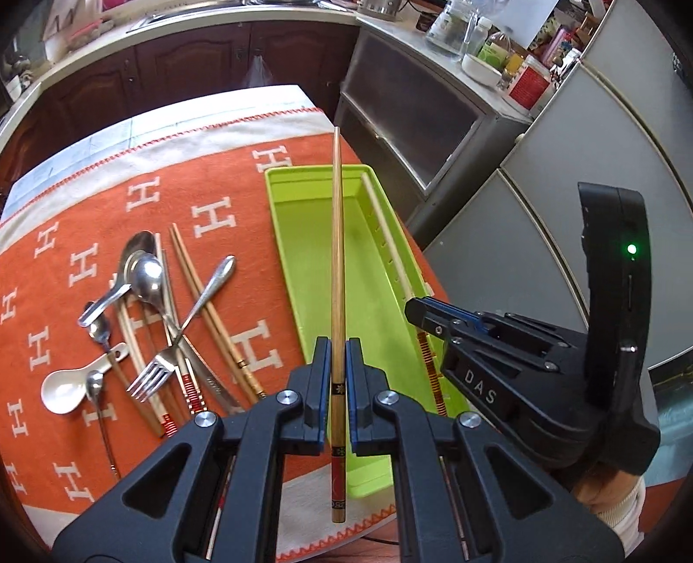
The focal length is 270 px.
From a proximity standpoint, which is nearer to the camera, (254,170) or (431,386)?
(431,386)

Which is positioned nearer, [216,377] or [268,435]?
[268,435]

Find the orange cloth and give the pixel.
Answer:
[63, 434]

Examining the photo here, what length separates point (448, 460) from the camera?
0.064 m

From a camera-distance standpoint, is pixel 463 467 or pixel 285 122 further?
pixel 285 122

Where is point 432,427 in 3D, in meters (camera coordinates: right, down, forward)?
(0.026, 0.045, 0.071)

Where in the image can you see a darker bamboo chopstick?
(336, 260)

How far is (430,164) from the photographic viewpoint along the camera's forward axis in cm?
65.2

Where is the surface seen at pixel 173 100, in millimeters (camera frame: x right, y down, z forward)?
(-567, -591, 590)

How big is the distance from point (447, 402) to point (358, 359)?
0.554ft

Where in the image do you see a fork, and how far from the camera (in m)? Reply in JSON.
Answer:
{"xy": [153, 375], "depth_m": 0.171}

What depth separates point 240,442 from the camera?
0.059 metres

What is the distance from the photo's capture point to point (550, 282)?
457mm

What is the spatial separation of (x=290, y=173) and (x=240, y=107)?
23.8cm

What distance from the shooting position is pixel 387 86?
66.0 centimetres

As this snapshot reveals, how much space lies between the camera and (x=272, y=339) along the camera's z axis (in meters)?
0.227

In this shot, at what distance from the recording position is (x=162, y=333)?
19.9cm

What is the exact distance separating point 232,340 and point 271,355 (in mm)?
37

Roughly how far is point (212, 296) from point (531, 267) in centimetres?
60.4

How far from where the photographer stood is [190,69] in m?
0.527
